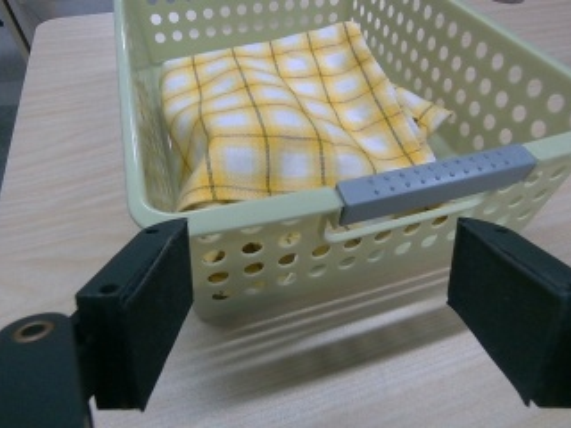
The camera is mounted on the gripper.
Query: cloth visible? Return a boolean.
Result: true
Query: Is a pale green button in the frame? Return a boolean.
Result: false
